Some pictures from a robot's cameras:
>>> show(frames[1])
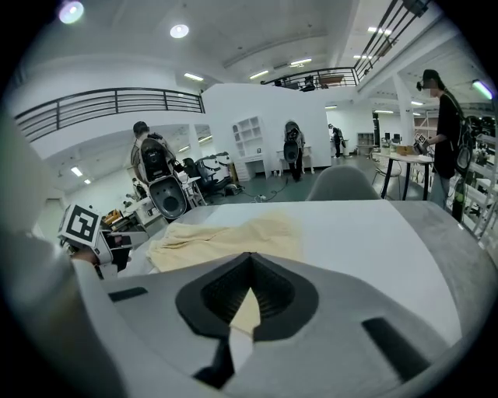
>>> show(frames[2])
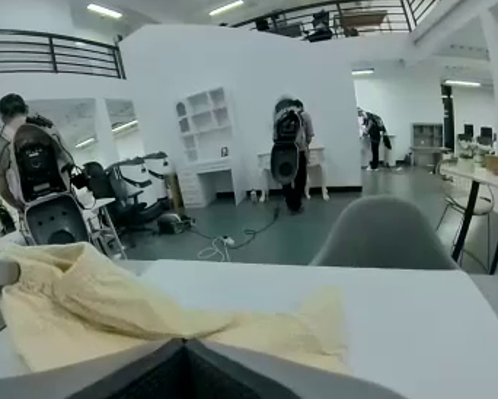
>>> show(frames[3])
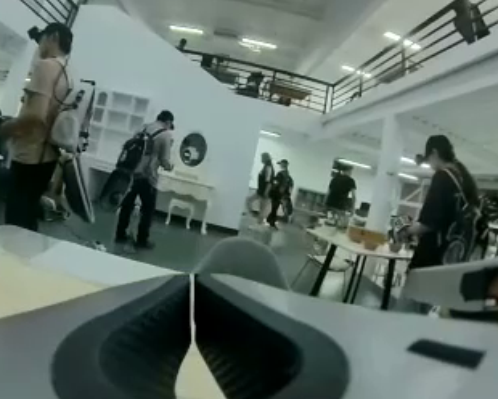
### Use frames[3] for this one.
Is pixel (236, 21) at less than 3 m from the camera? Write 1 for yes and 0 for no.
0

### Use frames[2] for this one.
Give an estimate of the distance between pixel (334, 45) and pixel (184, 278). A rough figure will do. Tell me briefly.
The straight-line distance between pixel (334, 45) and pixel (184, 278) is 5.2 m.

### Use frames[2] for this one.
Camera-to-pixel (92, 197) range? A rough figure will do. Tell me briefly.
The camera sees pixel (92, 197) at a depth of 1.8 m.

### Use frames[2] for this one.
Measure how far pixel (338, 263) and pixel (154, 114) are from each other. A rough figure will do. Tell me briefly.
The real-world distance between pixel (338, 263) and pixel (154, 114) is approximately 4.2 m.

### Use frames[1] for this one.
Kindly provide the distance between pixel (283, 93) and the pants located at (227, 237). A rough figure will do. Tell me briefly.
Measured in 3D, the distance from pixel (283, 93) to the pants located at (227, 237) is 4.0 m.

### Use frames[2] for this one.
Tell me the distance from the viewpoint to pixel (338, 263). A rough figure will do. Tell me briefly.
Pixel (338, 263) appears at a camera distance of 0.6 m.

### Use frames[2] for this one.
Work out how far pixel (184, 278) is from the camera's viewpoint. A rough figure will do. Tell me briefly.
From the lens, pixel (184, 278) is about 0.5 m away.

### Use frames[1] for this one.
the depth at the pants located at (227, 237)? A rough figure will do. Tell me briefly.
Measured from the camera, the pants located at (227, 237) is 0.3 m away.

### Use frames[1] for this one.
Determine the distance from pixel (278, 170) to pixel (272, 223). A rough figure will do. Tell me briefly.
distance from pixel (278, 170) to pixel (272, 223) is roughly 3.5 m

